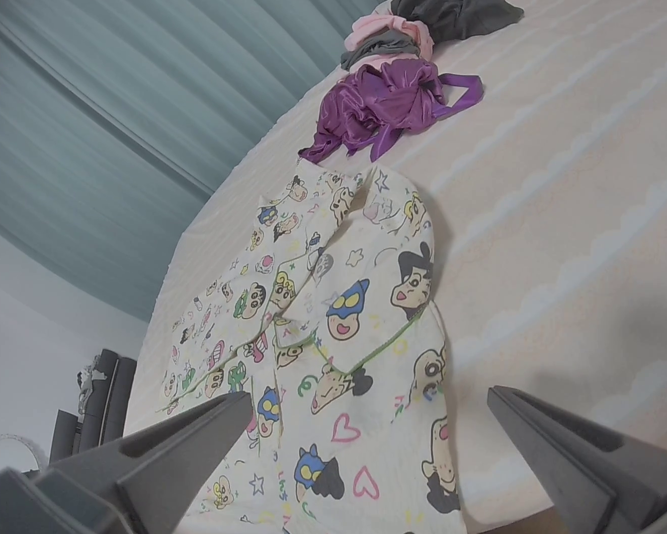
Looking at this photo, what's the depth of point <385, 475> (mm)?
~137 mm
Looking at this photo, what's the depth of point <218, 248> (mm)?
~698 mm
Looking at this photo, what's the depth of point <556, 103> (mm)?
~172 mm
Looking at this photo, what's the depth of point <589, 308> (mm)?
~105 mm
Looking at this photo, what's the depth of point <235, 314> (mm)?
~402 mm
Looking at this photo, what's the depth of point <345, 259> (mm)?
~280 mm
